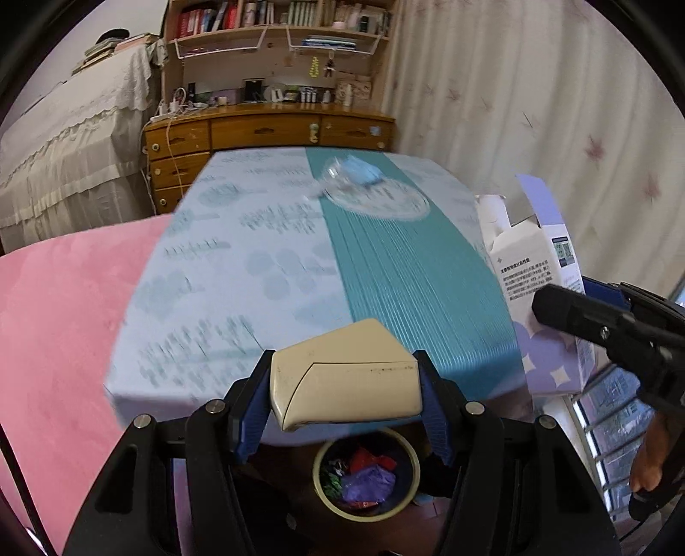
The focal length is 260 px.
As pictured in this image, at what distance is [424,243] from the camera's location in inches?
14.55

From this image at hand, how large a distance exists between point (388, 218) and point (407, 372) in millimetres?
348

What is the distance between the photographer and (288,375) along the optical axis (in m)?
0.09

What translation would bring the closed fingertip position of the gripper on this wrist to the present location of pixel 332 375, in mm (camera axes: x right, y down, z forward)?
(-3, -3, -37)

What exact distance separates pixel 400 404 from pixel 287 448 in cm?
78.0

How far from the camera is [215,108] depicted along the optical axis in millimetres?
996

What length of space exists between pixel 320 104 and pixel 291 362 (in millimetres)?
1464

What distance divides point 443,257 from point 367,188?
0.22 metres

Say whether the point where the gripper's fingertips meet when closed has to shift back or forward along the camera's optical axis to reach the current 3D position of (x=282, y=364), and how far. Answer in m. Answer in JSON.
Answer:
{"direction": "back", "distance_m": 0.036}

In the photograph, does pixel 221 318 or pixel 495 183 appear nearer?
pixel 221 318

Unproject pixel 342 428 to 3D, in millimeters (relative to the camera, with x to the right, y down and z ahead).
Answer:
(1, 157, 265)

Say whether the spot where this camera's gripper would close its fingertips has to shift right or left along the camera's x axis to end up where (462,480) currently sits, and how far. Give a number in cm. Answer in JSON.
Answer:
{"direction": "right", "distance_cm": 3.1}

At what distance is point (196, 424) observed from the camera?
2.40 inches

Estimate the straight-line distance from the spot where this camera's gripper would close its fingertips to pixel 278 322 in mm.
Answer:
123

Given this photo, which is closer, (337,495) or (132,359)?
(132,359)

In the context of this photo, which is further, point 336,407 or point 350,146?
point 350,146

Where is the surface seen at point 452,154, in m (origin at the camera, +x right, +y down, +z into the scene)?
(0.358, -0.434, 0.716)

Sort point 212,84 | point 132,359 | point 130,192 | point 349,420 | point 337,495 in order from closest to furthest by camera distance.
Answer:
point 349,420 → point 132,359 → point 337,495 → point 130,192 → point 212,84

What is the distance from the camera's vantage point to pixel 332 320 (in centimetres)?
24.9

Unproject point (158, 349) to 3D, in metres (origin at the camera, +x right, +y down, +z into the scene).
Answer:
(-0.168, 0.056, 0.195)

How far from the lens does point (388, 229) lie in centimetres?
38.2

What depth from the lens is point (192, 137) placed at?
886 mm

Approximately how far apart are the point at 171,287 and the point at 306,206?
9.48 inches

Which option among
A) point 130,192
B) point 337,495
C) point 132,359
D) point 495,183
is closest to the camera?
point 132,359

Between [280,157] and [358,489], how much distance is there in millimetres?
829

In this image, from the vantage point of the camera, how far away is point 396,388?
0.09 m

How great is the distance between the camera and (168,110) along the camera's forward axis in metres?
0.89
